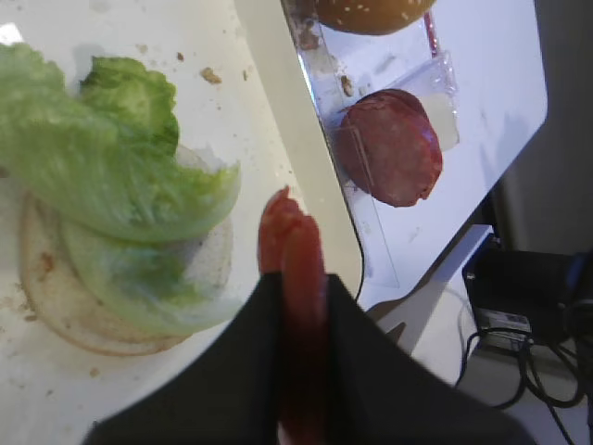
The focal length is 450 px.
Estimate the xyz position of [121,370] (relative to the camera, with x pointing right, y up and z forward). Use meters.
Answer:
(-0.074, -0.071, 0.192)

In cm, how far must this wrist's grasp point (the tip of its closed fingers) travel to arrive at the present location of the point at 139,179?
7.8

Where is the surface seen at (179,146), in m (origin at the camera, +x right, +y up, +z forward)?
(-0.055, 0.026, 0.210)

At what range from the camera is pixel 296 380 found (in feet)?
0.320

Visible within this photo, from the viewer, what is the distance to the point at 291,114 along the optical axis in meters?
0.249

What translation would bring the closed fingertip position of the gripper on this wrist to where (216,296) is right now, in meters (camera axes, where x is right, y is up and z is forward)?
(-0.038, -0.015, 0.085)

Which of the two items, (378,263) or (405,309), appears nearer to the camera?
(378,263)

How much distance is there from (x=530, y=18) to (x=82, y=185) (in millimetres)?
572

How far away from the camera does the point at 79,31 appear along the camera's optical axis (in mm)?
180

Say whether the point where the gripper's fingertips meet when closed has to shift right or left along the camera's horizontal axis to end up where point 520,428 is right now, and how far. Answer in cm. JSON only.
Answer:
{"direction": "right", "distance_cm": 2.5}

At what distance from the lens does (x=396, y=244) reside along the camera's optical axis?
35.0 centimetres

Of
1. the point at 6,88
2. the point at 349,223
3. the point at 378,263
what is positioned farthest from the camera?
the point at 378,263

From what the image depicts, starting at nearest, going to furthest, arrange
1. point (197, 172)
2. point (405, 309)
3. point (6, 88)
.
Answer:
point (6, 88), point (197, 172), point (405, 309)

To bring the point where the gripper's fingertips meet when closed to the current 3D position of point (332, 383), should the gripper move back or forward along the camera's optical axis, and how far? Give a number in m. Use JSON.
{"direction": "back", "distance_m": 0.036}

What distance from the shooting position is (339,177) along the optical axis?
0.849 feet

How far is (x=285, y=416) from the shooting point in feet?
0.324

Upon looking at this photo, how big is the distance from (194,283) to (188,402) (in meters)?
0.137

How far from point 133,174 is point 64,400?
93 mm

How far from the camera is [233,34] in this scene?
0.234 meters

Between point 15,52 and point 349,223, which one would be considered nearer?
point 15,52

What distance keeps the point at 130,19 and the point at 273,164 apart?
10.1cm

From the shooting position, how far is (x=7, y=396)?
162mm

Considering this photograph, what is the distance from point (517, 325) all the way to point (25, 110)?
1.611ft

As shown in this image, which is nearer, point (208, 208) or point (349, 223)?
point (208, 208)

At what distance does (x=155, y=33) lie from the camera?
0.203 meters

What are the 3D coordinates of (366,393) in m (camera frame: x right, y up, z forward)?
(0.010, -0.027, 0.064)

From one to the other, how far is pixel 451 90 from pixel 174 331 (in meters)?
0.319
